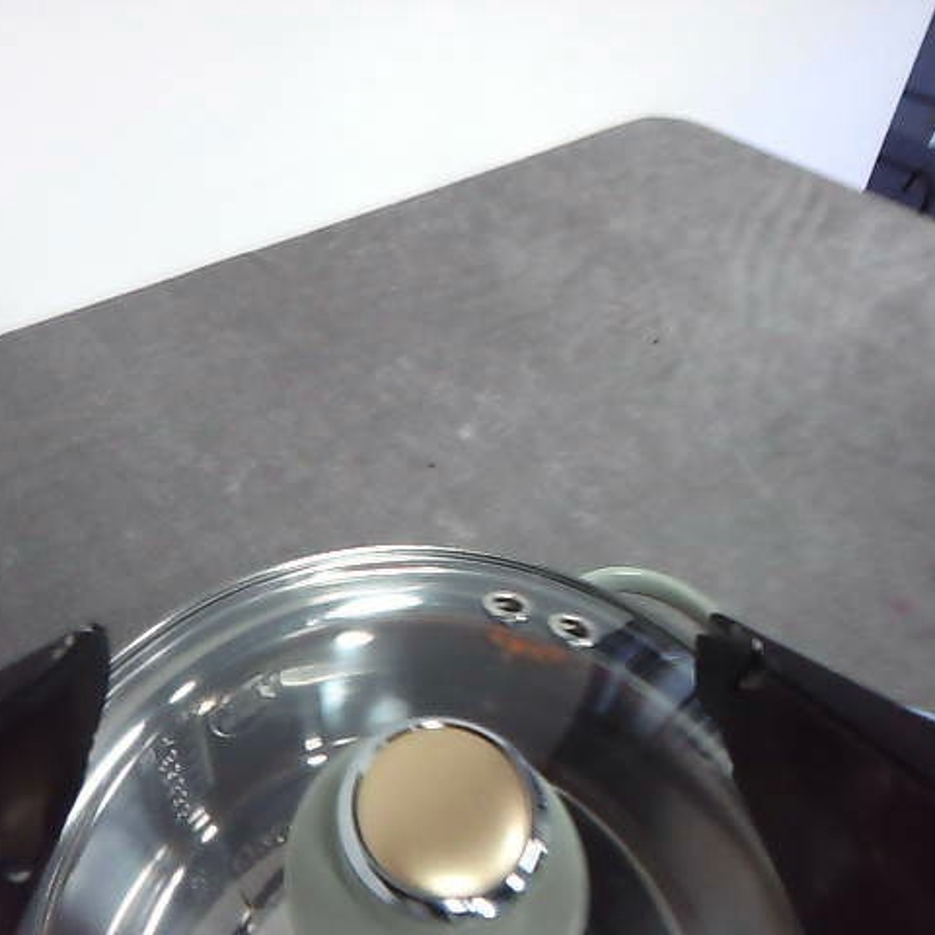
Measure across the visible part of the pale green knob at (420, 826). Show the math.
Actual span ~ 6.8 cm
Opposite edges: (293, 826), (573, 826)
Span in the image = 573 - 293 = 280 px
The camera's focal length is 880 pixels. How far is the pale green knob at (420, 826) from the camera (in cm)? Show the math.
Distance = focal length * actual span / span in the image = 880 * 6.8 / 280 = 21.4 cm
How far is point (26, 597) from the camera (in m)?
0.478
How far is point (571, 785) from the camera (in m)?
0.314
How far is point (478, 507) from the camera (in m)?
0.536
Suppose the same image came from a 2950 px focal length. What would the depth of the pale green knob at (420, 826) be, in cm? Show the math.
Distance = focal length * actual span / span in the image = 2950 * 6.8 / 280 = 71.6 cm
